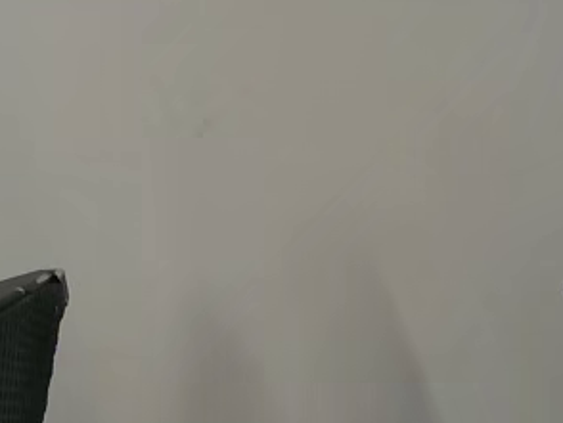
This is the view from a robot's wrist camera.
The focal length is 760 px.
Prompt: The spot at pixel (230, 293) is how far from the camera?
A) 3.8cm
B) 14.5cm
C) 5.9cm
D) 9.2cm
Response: B)

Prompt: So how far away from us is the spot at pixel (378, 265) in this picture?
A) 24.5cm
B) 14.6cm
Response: B)

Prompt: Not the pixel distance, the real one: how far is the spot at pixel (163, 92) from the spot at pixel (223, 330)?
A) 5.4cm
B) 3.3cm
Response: A)

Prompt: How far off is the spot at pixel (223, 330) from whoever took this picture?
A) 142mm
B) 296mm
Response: A)

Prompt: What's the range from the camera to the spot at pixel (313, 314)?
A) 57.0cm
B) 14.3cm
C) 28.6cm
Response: B)

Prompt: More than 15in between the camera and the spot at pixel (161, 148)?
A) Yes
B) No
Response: B)

